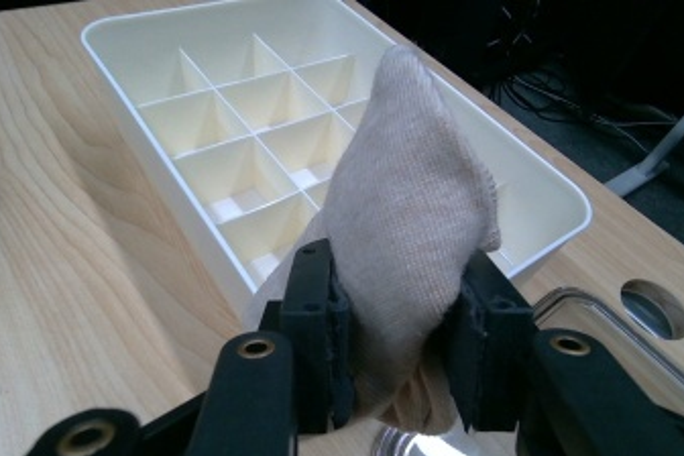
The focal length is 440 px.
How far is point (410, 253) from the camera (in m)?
0.080
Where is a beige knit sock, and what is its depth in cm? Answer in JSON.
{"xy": [406, 218], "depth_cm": 8.2}
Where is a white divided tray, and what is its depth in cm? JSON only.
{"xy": [196, 96], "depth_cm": 30.6}
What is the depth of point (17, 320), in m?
0.239
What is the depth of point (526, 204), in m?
0.288
